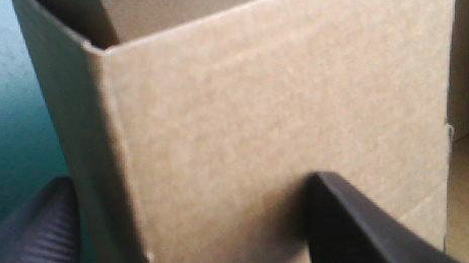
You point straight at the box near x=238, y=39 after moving 0.008 m right and 0.045 m up.
